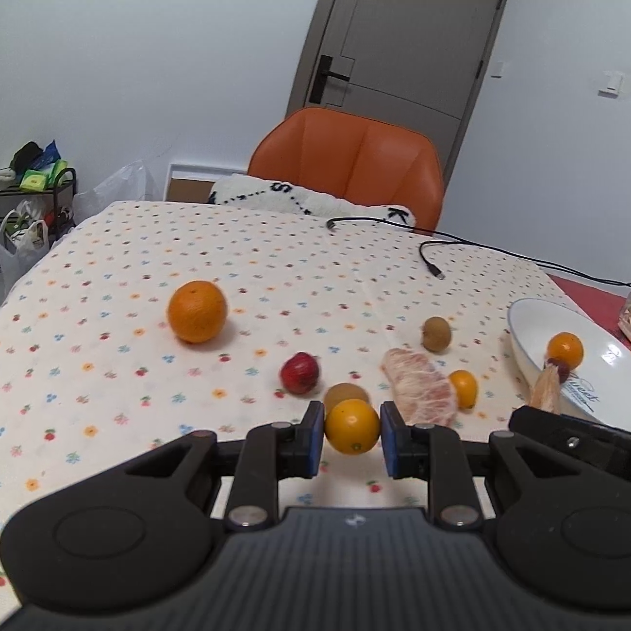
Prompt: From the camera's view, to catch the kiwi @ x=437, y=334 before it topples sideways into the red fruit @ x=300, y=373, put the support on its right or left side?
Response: left

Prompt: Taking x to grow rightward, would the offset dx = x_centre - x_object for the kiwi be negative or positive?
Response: negative

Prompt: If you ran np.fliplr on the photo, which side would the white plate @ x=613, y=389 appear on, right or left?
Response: left

